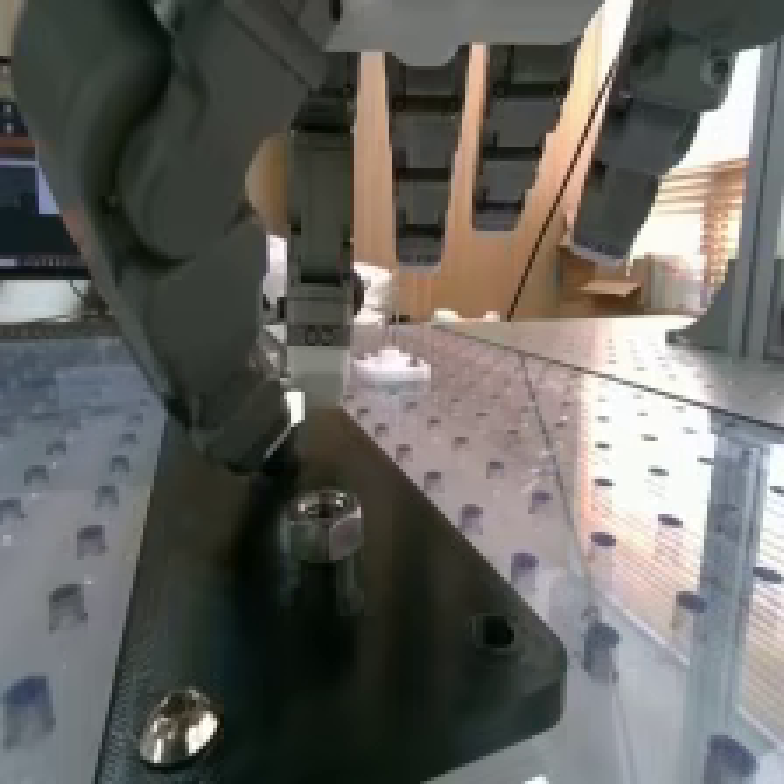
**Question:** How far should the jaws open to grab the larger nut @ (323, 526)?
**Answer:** 1.3 cm

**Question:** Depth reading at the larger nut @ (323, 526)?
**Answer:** 8.0 cm

